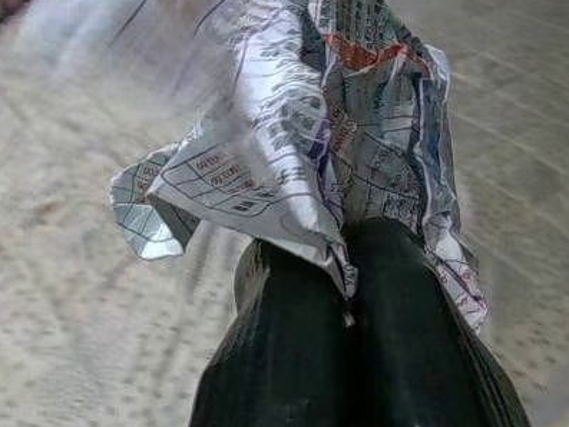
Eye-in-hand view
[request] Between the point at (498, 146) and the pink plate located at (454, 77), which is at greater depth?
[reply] There isn't a pink plate in this view.
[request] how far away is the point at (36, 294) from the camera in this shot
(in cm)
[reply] The distance between the lens and the point at (36, 294) is 55.0 centimetres.
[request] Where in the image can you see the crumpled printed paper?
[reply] (307, 82)
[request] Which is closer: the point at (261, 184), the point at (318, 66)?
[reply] Between the point at (261, 184) and the point at (318, 66), the one that comes first in depth is the point at (261, 184).
